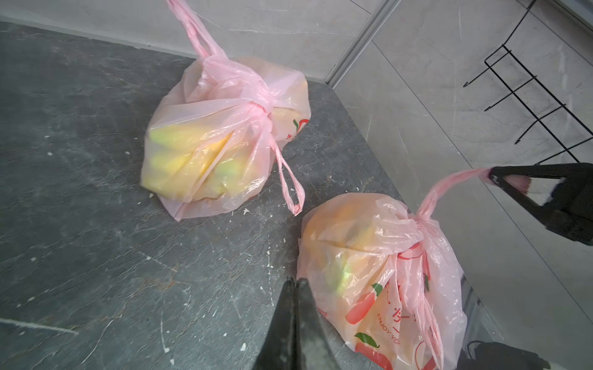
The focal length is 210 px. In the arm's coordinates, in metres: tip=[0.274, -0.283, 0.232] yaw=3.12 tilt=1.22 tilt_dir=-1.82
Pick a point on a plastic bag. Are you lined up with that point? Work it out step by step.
Plastic bag: at (235, 109)
Where the gripper would land if lowered straight down: (201, 332)
Error right in the picture ~ -0.042 m, after correcting for the viewing angle (in raw pixels, the point is right of the landing spot)
Error up in the picture ~ 0.192 m
Picture right, in the arm's axes = (cos(yaw), sin(yaw)) = (cos(3.12), sin(3.12)) = (-1.000, 0.022)
Picture up, in the arm's axes = (-sin(yaw), cos(yaw)) = (-0.022, -1.000)
Move = error right * picture right + error up * picture up = -0.042 * (-1.000, 0.022) + 0.192 * (-0.022, -1.000) = (0.038, -0.193) m
Goal = tip + move = (0.274, -0.283) + (0.038, -0.193) = (0.312, -0.476) m
Distance to move = sqrt(0.038**2 + (-0.193)**2) = 0.197 m
Lined up (within 0.02 m)? 0.197 >= 0.02, so no
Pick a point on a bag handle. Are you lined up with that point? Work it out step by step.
Bag handle: at (198, 35)
Where the gripper would land if lowered straight down: (201, 332)
Error right in the picture ~ -0.108 m
Error up in the picture ~ 0.265 m
Picture right, in the arm's axes = (cos(yaw), sin(yaw)) = (cos(3.12), sin(3.12)) = (-1.000, 0.022)
Picture up, in the arm's axes = (-sin(yaw), cos(yaw)) = (-0.022, -1.000)
Move = error right * picture right + error up * picture up = -0.108 * (-1.000, 0.022) + 0.265 * (-0.022, -1.000) = (0.102, -0.267) m
Goal = tip + move = (0.274, -0.283) + (0.102, -0.267) = (0.376, -0.550) m
Distance to move = sqrt(0.102**2 + (-0.267)**2) = 0.286 m
Lined up (within 0.02 m)? 0.286 >= 0.02, so no
